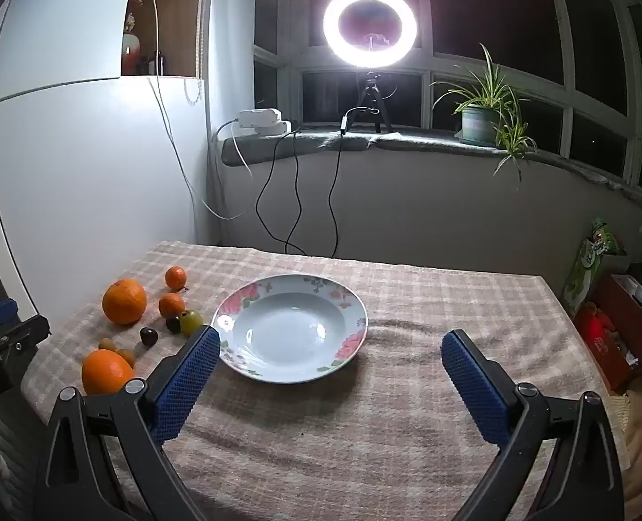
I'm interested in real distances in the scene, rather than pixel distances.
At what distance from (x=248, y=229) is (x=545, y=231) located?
0.90m

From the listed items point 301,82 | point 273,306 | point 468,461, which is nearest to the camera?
point 468,461

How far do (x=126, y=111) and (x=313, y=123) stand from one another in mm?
1112

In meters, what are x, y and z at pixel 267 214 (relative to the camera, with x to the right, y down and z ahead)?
(-0.150, -0.128, 0.752)

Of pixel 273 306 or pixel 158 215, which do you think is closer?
pixel 273 306

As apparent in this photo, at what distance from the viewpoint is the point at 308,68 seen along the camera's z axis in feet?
3.82

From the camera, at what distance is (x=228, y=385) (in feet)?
0.82

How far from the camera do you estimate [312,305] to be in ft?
1.16

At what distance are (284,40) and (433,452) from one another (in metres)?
1.61

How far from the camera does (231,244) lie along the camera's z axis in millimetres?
851

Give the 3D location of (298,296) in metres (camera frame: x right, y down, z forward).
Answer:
(-0.030, 0.048, 0.363)

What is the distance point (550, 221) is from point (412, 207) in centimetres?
43.8

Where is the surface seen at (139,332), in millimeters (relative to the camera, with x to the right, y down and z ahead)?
(-254, 102, 312)

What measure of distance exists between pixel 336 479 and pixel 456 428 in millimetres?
117

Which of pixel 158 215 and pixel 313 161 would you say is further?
pixel 313 161

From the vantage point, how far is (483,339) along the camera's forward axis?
0.29m

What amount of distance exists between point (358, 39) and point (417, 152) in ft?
1.29

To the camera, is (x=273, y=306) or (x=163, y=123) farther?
(x=163, y=123)

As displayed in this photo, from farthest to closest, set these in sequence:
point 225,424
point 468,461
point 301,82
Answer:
1. point 301,82
2. point 225,424
3. point 468,461

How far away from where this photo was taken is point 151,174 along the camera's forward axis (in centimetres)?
52.5

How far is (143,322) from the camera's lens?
332mm

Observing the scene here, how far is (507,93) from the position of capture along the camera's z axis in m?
0.50

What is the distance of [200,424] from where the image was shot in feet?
0.68
